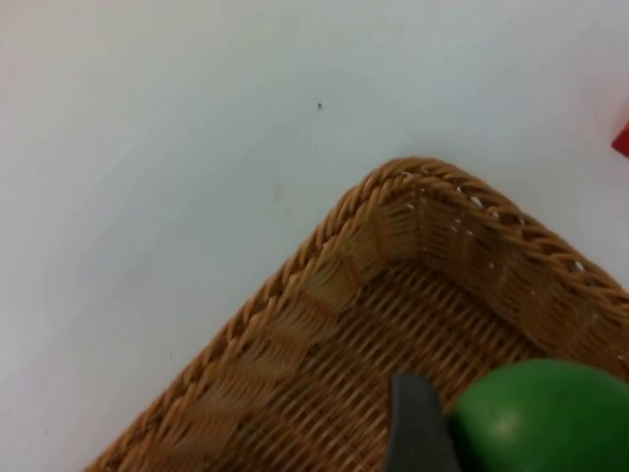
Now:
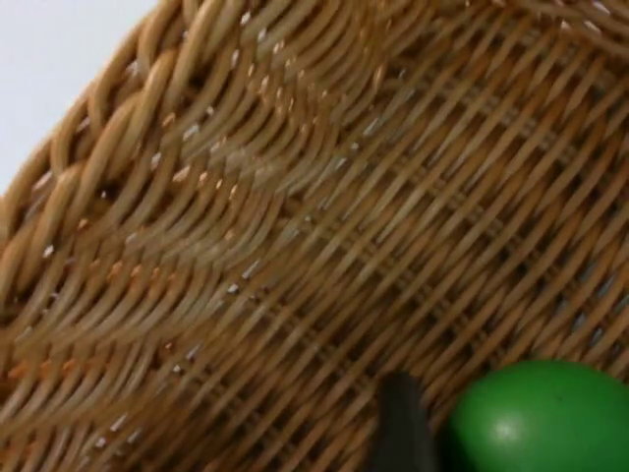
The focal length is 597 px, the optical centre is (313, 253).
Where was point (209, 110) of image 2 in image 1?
[290, 307]
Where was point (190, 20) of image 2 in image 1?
[290, 278]
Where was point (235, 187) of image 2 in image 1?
[295, 337]
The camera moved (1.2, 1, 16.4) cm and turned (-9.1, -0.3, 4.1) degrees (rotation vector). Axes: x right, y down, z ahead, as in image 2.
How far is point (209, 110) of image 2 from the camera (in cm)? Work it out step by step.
Same point in image 1: (290, 307)
Lens distortion: small
Without the rotation = (290, 307) rotated by (9.1, 0.3, -4.1) degrees = (294, 213)
Parallax in y = 213 − 110 = 103 px
Pixels from centre = 213 − 253 = -40 px
Depth = (focal length × move down − pixels from centre × move ahead) / parallax = (597 × 1 − (-40) × 16.4) / 103 = (597 − (-656)) / 103 = 1253 / 103 = 12.2 cm
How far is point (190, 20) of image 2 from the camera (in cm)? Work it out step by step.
Same point in image 1: (290, 278)
Lens distortion: small
Without the rotation = (290, 278) rotated by (9.1, 0.3, -4.1) degrees = (291, 184)
Parallax in y = 184 − 20 = 164 px
Pixels from centre = 184 − 253 = -69 px
Depth = (focal length × move down − pixels from centre × move ahead) / parallax = (597 × 1 − (-69) × 16.4) / 164 = (597 − (-1131.6)) / 164 = 1728.6 / 164 = 10.5 cm
